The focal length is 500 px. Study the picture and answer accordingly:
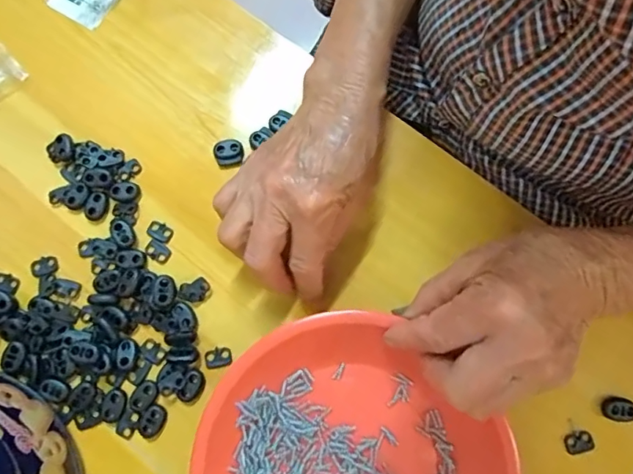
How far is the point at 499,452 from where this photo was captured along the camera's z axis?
0.312 metres

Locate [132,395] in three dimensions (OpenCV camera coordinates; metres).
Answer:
(-0.123, 0.106, 0.342)

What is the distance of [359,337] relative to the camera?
1.113 ft

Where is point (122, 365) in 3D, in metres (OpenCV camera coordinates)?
(-0.131, 0.086, 0.344)

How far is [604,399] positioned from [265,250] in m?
0.248

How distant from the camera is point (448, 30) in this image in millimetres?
322

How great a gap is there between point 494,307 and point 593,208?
0.140 m

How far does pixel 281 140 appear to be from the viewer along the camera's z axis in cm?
31.1

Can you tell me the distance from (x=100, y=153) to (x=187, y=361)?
16.7cm

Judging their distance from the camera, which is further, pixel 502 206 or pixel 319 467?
pixel 502 206

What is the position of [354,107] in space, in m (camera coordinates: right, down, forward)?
(0.024, -0.081, 0.304)

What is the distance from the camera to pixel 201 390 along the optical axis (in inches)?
13.51

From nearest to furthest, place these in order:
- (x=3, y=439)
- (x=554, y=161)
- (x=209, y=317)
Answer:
1. (x=3, y=439)
2. (x=554, y=161)
3. (x=209, y=317)

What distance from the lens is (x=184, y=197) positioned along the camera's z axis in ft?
1.218

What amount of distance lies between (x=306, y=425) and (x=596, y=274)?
20.1cm

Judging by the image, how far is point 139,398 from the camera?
342mm

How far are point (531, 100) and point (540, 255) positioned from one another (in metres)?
0.090

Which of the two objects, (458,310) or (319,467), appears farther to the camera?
(319,467)

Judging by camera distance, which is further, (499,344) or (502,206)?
(502,206)

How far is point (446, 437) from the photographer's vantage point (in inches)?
13.15

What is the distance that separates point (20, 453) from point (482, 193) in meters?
0.342

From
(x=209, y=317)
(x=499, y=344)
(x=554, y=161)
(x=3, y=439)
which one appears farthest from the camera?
(x=209, y=317)

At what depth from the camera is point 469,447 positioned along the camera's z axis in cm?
32.4
